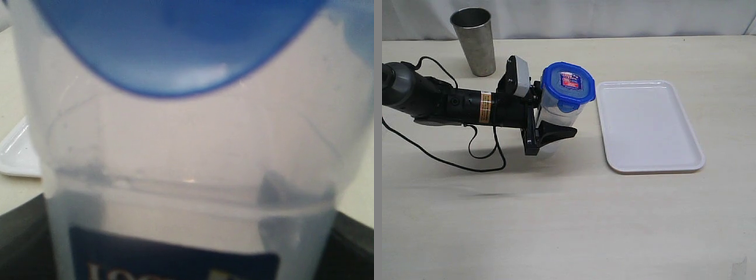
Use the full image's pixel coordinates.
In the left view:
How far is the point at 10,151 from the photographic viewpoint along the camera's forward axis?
0.944ft

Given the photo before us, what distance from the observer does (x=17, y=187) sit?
0.821ft

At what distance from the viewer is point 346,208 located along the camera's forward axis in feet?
0.70

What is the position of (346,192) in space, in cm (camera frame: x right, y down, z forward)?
(12.5, 5.1, 22.6)

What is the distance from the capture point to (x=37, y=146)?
292 mm

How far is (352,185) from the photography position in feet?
0.76

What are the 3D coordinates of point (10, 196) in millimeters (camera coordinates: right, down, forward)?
(-146, 58, 243)

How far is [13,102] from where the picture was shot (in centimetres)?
36.5

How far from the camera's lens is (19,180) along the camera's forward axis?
0.26 metres

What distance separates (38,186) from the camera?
25.1cm

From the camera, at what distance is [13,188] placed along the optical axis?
0.817 ft
